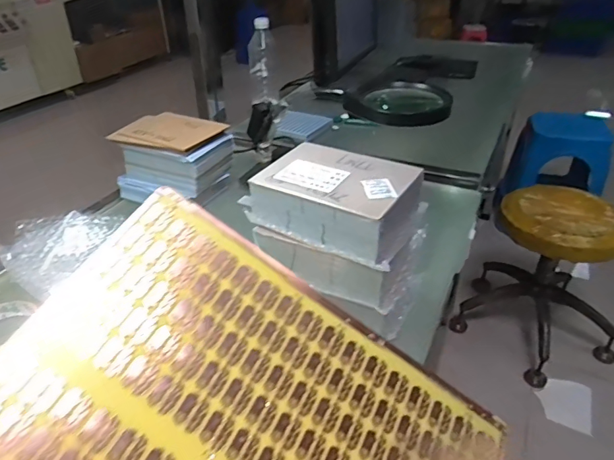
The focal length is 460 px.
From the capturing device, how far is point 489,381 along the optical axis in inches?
58.42

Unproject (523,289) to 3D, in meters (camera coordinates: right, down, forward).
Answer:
(0.629, 0.175, 1.409)

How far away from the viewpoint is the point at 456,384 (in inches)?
58.45

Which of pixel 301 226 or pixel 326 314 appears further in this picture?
pixel 301 226

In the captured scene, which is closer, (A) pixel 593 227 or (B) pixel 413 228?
(B) pixel 413 228

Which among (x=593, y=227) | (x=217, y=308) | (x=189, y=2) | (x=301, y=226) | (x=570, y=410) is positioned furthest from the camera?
(x=570, y=410)

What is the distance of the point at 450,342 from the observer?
148.5 centimetres

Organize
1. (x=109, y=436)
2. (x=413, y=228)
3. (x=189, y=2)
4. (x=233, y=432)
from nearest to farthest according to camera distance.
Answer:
(x=109, y=436), (x=233, y=432), (x=413, y=228), (x=189, y=2)

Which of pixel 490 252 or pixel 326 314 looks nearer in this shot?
pixel 326 314

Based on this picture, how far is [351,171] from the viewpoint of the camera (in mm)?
513

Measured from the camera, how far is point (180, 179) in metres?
0.73

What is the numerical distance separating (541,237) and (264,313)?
1126 millimetres

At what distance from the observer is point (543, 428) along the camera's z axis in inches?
57.40

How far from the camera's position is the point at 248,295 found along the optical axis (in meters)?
0.29

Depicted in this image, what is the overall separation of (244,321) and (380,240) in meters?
0.20

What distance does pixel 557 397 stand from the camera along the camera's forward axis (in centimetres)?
142.3

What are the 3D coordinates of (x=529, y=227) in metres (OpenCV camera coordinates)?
(0.572, -0.008, 1.247)

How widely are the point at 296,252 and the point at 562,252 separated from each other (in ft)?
3.17

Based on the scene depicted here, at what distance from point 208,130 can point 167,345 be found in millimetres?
551

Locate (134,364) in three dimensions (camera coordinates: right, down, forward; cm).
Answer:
(-9.3, 7.3, 24.5)

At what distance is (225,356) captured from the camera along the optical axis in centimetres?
26.8

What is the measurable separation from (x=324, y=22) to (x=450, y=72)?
19.07 inches

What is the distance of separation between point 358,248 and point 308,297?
0.16m
